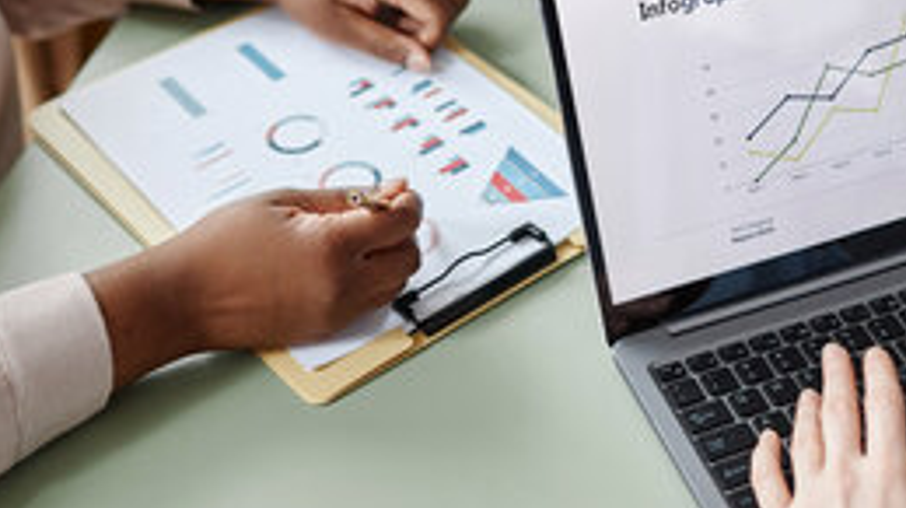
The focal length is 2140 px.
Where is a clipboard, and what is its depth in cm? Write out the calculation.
Position in the image: (281, 359)
Opposite edges: (29, 127), (582, 254)
Span in the image = sqrt((582 - 29)**2 + (254 - 127)**2) = 567 px
Real span ~ 31.1 cm
Depth = focal length * real span / span in the image = 2140 * 31.1 / 567 = 117.4 cm
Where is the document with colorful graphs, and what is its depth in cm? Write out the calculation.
Position in the image: (330, 145)
Opposite edges: (57, 103), (568, 187)
Span in the image = sqrt((568 - 57)**2 + (187 - 103)**2) = 518 px
Real span ~ 29.5 cm
Depth = focal length * real span / span in the image = 2140 * 29.5 / 518 = 121.9 cm
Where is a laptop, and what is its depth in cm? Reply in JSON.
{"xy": [876, 190], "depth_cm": 110.9}
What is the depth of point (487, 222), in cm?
116.1
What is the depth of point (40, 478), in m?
1.05
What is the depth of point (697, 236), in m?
1.08
